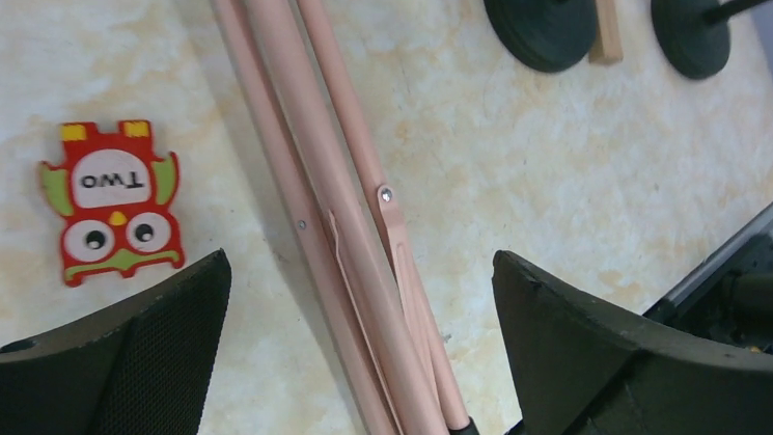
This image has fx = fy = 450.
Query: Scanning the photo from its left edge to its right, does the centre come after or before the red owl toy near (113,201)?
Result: After
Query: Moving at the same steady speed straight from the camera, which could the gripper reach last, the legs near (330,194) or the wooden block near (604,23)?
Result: The wooden block
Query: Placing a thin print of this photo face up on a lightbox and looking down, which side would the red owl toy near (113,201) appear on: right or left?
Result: Left
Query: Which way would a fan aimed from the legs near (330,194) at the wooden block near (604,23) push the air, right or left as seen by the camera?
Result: Right
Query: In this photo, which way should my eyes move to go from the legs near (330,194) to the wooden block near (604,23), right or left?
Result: Right
